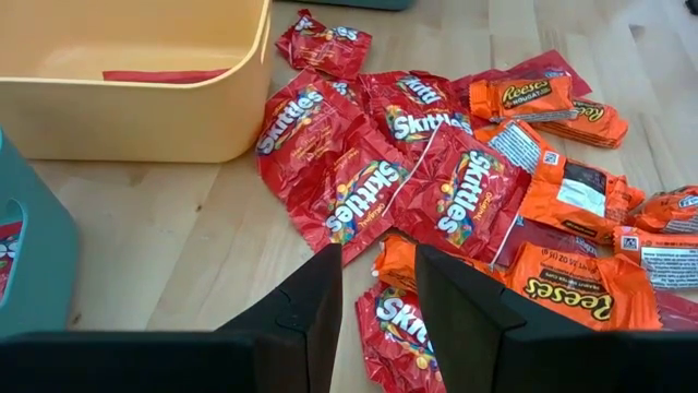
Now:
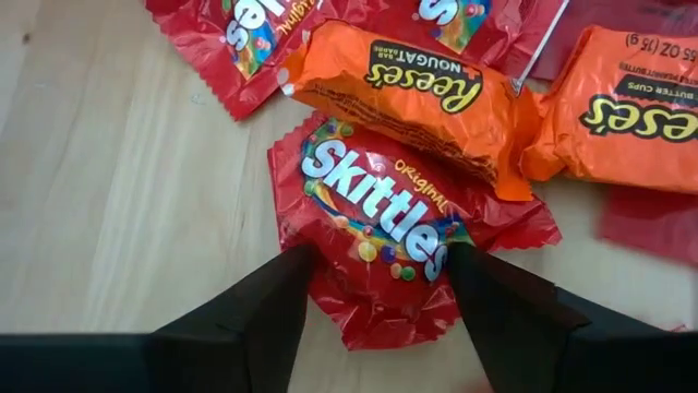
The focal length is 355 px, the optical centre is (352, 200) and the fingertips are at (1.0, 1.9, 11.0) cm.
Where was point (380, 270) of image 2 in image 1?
[429, 374]
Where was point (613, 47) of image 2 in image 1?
[536, 254]
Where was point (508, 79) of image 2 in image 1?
[486, 265]
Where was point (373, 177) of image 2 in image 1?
[420, 320]
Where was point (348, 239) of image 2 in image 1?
[410, 355]
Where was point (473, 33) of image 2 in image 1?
[465, 238]
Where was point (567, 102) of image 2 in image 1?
[516, 279]
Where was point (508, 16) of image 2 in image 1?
[483, 232]
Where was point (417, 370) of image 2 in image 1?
out of view
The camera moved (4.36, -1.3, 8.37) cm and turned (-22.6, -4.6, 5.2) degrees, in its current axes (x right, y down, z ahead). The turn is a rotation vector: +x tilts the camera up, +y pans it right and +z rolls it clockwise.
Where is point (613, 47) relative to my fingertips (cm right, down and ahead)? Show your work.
In image 1: (536, 254)
Lens distortion: small
Corrected for the turn = (536, 254) rotated by (22.6, 4.6, -5.2) degrees = (578, 91)
Disparity in y = 91 - 47 = 44 px
Pixels from centre = 91 - 200 = -109 px
Depth = (focal length × move down - pixels from centre × move ahead) / disparity = (355 × (-1.3) - (-109) × 8.37) / 44 = (-461.5 - (-912.33)) / 44 = 450.83 / 44 = 10.2 cm
Right of the camera = (x - centre x) × depth / focal length = (613 - 352) × 10.2 / 355 = 7.5 cm
Down from the camera = (y - centre y) × depth / focal length = (47 - 200) × 10.2 / 355 = -4.4 cm
From the fingertips = (right, down, depth) - fingertips = (7.5, -4.4, 10.2) - (1.0, 1.9, 11.0) = (6.5, -6.3, -0.8) cm
Between the fingers? no
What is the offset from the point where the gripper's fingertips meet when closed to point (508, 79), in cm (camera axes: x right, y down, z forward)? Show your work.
In image 1: (486, 265)
Lens distortion: small, but there's too little parallax to triangulate reliably
Depth by eye ≈ 10.4 cm
Right of the camera = (x - centre x) × depth / focal length = (508 - 352) × 10.4 / 355 = 4.6 cm
Down from the camera = (y - centre y) × depth / focal length = (79 - 200) × 10.4 / 355 = -3.5 cm
From the fingertips = (right, down, depth) - fingertips = (4.6, -3.5, 10.4) - (1.0, 1.9, 11.0) = (3.6, -5.4, -0.6) cm
Between the fingers? no
